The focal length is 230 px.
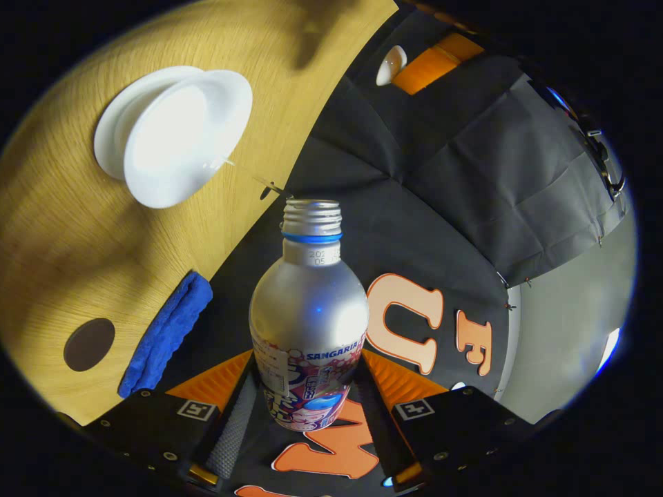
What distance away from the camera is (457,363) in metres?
0.515

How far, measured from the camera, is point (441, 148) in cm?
65.4

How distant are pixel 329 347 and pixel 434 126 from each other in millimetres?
854

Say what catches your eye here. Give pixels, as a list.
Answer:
- teacup [185,137]

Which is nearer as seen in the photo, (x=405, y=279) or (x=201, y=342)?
(x=201, y=342)

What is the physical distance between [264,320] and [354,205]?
57.0cm

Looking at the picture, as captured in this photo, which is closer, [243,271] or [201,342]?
[201,342]

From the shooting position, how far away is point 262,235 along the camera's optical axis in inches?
20.60

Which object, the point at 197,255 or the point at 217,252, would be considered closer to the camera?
the point at 197,255

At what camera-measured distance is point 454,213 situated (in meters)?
0.721

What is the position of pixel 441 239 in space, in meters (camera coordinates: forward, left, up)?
(0.672, -0.368, 0.037)

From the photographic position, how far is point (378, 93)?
25.09 inches

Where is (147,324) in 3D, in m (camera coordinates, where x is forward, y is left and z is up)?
(0.245, 0.293, -0.140)

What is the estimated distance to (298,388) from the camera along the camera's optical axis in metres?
0.083

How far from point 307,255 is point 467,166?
837 mm

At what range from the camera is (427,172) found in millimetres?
705

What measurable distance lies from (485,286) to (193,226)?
97.6 centimetres

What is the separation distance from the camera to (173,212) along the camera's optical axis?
0.673ft
